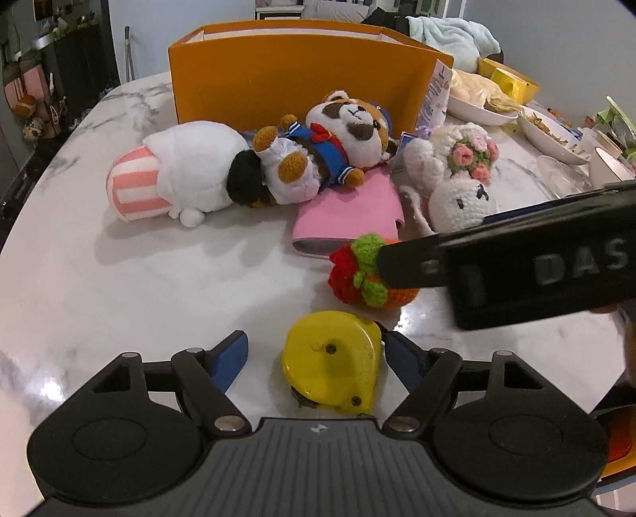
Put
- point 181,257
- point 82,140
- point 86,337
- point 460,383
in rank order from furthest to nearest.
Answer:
1. point 82,140
2. point 181,257
3. point 86,337
4. point 460,383

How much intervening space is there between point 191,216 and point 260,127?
13.5 centimetres

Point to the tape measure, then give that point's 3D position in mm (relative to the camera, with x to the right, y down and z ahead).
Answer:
(332, 360), at (5, 43, 135)

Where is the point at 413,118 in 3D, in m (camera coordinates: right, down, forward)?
(0.100, -0.166, 0.289)

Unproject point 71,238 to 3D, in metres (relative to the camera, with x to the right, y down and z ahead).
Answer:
(-0.201, -0.025, 0.175)

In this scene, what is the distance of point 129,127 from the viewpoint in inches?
11.75

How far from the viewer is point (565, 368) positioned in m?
0.17

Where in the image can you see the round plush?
(179, 171)

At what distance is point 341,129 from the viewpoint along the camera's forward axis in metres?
0.20

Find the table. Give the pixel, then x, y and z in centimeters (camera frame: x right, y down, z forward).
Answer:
[119,286], at (-12.8, 1.2, 15.7)

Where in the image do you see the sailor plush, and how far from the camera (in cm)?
[330,147], 19.6 cm

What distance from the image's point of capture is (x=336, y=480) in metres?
0.04

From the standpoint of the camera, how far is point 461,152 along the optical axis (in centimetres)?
19.7

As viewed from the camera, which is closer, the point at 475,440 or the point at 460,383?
the point at 475,440

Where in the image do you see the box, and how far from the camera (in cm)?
[298,76], 23.0 cm

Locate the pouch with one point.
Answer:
[350,215]

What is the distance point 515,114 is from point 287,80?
0.37 m

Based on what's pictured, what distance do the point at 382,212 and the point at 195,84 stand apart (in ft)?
0.67

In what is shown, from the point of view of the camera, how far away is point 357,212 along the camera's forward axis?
0.674 feet

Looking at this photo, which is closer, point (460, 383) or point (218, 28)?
point (460, 383)

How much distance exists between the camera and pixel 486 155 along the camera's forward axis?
0.662 feet

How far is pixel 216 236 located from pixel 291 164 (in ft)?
0.23

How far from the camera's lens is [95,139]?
280 millimetres
